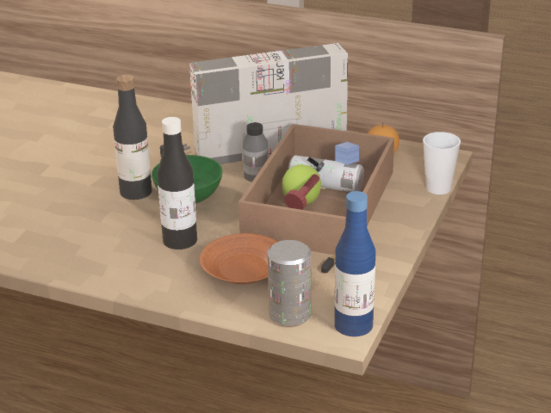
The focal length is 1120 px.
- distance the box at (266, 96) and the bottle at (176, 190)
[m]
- Going straight from the box at (266, 96) to the bottle at (176, 190) covers 0.35 m.
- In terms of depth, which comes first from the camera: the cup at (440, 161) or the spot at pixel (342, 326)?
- Of the cup at (440, 161) and the spot at pixel (342, 326), the shallower in depth is the spot at pixel (342, 326).
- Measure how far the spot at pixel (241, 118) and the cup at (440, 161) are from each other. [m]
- The distance separating the spot at pixel (241, 118) and the cup at (440, 161) is roughly 0.39 m.
